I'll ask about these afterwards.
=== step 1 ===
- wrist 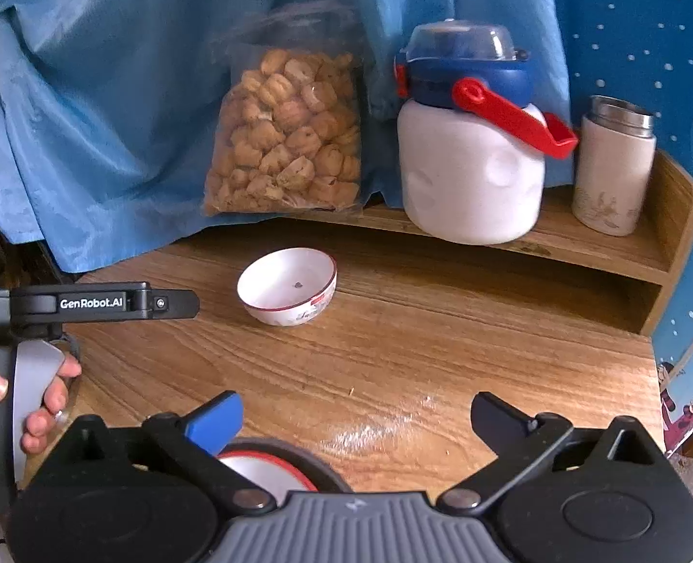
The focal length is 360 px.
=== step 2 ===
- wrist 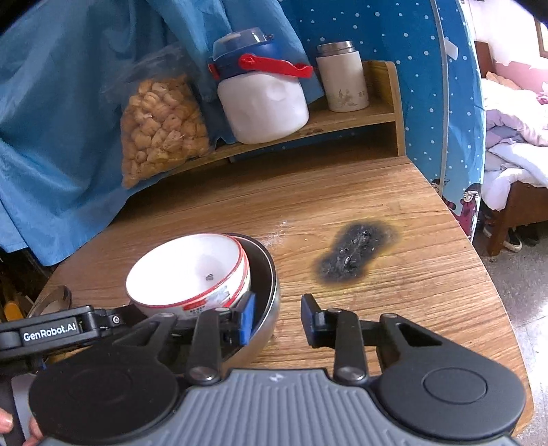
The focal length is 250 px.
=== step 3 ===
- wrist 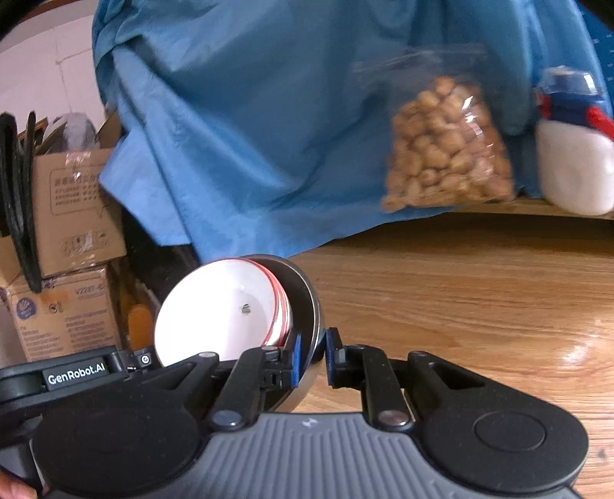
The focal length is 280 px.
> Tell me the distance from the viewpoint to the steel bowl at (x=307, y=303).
approx. 0.153 m
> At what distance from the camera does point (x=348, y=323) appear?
approx. 0.303 m
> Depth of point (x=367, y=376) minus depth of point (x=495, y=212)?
approx. -0.211 m
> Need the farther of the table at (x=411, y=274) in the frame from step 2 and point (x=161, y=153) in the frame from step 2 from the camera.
point (x=161, y=153) in the frame from step 2
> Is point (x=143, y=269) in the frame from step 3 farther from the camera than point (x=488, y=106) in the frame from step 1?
yep
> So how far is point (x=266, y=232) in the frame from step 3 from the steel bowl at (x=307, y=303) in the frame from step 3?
approx. 0.357 m
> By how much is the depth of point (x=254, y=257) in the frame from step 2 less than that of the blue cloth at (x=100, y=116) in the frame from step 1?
0.216 m
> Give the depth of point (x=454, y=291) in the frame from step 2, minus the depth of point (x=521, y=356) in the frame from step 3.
-0.029 m
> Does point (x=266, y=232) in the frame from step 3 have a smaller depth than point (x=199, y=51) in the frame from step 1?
nope
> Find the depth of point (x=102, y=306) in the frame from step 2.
approx. 0.272 m
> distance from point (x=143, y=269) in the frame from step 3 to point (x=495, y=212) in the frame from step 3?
approx. 0.832 m
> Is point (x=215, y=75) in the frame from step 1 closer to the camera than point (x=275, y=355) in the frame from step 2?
nope
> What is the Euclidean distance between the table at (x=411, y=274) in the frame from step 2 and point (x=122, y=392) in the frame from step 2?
approx. 0.205 m
